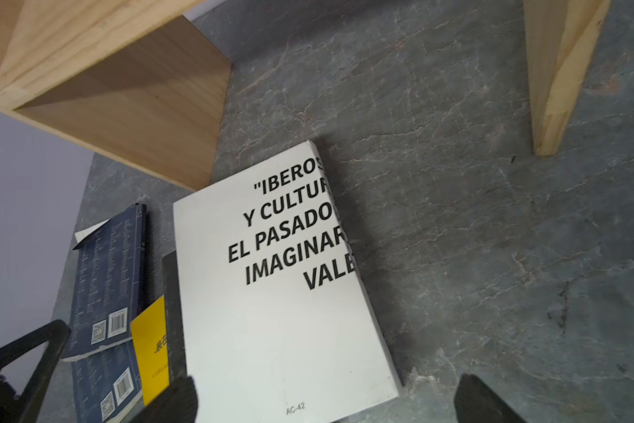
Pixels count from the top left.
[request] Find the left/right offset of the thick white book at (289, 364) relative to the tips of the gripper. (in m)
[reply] 0.025m left.
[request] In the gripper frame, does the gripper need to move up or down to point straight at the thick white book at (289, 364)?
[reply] Down.
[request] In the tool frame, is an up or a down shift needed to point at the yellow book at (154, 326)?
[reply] Down.
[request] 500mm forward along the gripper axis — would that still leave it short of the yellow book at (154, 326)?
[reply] No.
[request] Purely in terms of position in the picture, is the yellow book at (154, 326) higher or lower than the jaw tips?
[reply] Higher.
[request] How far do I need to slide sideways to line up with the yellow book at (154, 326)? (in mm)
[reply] 200mm left.
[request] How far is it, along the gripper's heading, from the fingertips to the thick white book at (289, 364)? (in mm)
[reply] 96mm.
